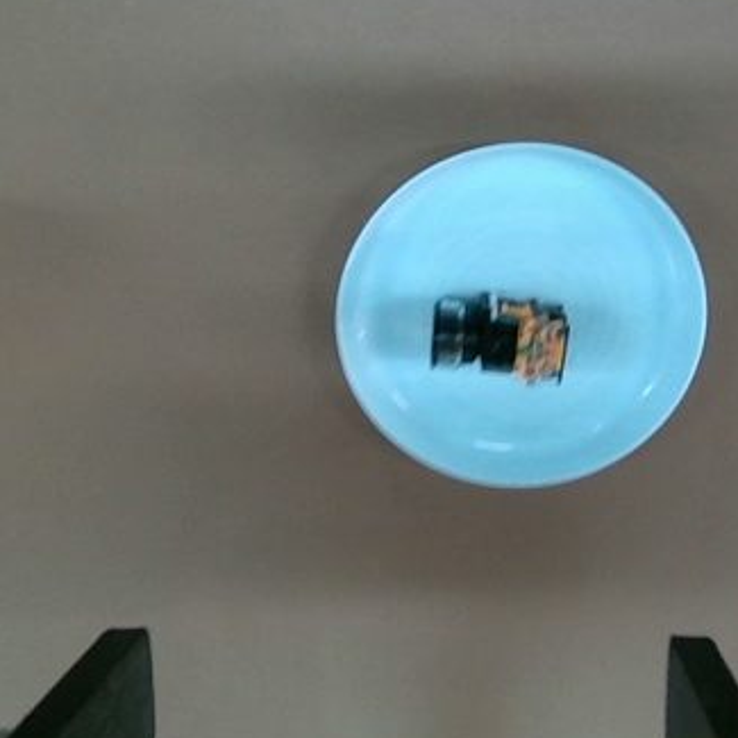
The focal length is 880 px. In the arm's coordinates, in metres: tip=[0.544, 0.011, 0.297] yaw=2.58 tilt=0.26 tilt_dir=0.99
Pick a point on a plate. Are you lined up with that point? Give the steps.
Plate: pixel (516, 198)
Spot straight below the gripper: (449, 242)
Gap right in the image ≈ 0.032 m
Gap up in the image ≈ 0.022 m
Image right, in the arm's axes = (cos(yaw), sin(yaw)) = (cos(2.58), sin(2.58)) = (-0.846, 0.533)
Image up, in the arm's axes = (-sin(yaw), cos(yaw)) = (-0.533, -0.846)
Move = gap right × image right + gap up × image up = 0.032 × (-0.846, 0.533) + 0.022 × (-0.533, -0.846) = (-0.039, -0.002) m
New position = tip + move = (0.544, 0.011) + (-0.039, -0.002) = (0.505, 0.009) m
Length of the move = √((-0.039)² + (-0.002)²) = 0.039 m
Lined up (within 0.02 m)? 0.039 ≥ 0.02, so no
